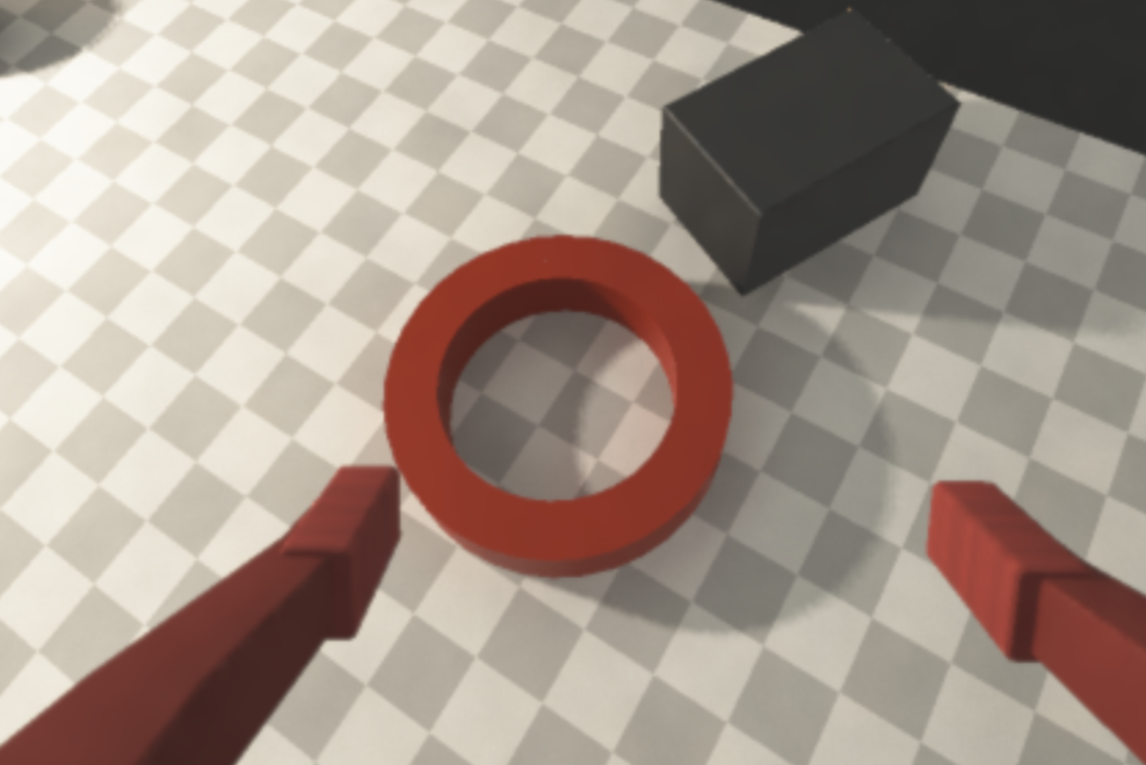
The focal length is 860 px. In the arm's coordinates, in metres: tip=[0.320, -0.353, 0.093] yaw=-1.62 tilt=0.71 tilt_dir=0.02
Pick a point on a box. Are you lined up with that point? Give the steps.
Box: pixel (799, 147)
Spot straight below the gripper: (649, 639)
Error right in the image ~ 0.050 m
Error up in the image ~ 0.141 m
Image right, in the arm's axes = (cos(yaw), sin(yaw)) = (cos(-1.62), sin(-1.62)) = (-0.049, -0.999)
Image up, in the arm's axes = (-sin(yaw), cos(yaw)) = (0.999, -0.049)
Move = error right * image right + error up * image up = 0.050 * (-0.049, -0.999) + 0.141 * (0.999, -0.049) = (0.138, -0.057) m
New position = tip + move = (0.320, -0.353) + (0.138, -0.057) = (0.458, -0.410) m
Length of the move = sqrt(0.138**2 + (-0.057)**2) = 0.149 m
Lined up (within 0.02 m)? 0.149 >= 0.02, so no
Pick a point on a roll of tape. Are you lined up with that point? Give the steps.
Roll of tape: pixel (520, 296)
Spot straight below the gripper: (649, 639)
Error right in the image ~ -0.042 m
Error up in the image ~ 0.107 m
Image right, in the arm's axes = (cos(yaw), sin(yaw)) = (cos(-1.62), sin(-1.62)) = (-0.049, -0.999)
Image up, in the arm's axes = (-sin(yaw), cos(yaw)) = (0.999, -0.049)
Move = error right * image right + error up * image up = -0.042 * (-0.049, -0.999) + 0.107 * (0.999, -0.049) = (0.109, 0.037) m
New position = tip + move = (0.320, -0.353) + (0.109, 0.037) = (0.429, -0.316) m
Length of the move = sqrt(0.109**2 + 0.037**2) = 0.115 m
Lined up (within 0.02 m)? 0.115 >= 0.02, so no
